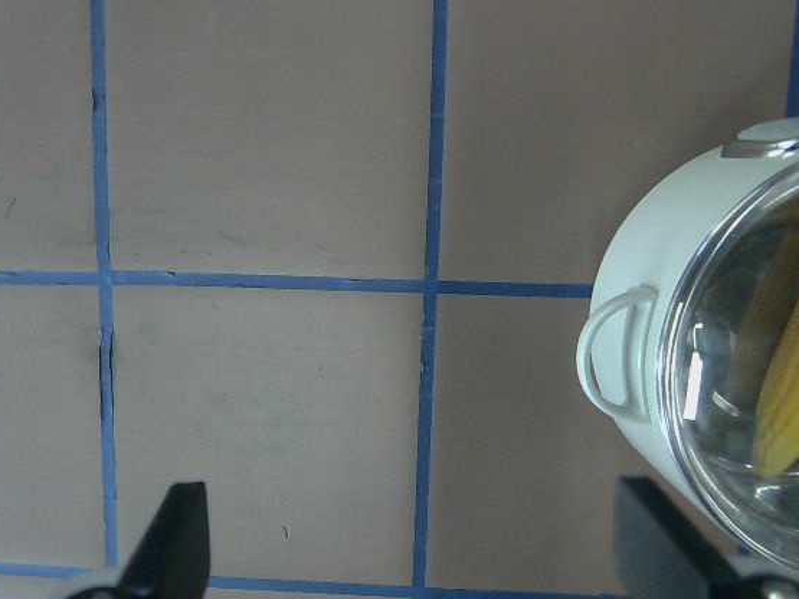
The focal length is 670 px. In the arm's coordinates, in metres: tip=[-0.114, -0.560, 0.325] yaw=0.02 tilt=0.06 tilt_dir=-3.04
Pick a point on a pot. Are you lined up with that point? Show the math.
Pot: at (638, 254)
Going straight down, the gripper lands at: (399, 285)
Gap right in the image ≈ 0.140 m
Gap up in the image ≈ 0.031 m
Image right, in the arm's axes = (cos(yaw), sin(yaw)) = (cos(0.02), sin(0.02)) = (1.000, 0.020)
Image up, in the arm's axes = (-sin(yaw), cos(yaw)) = (-0.020, 1.000)
Move = gap right × image right + gap up × image up = 0.140 × (1.000, 0.020) + 0.031 × (-0.020, 1.000) = (0.139, 0.034) m
New position = tip + move = (-0.114, -0.560) + (0.139, 0.034) = (0.025, -0.526) m
Length of the move = √(0.139² + 0.034²) = 0.143 m
Lined up (within 0.02 m)? 0.143 ≥ 0.02, so no
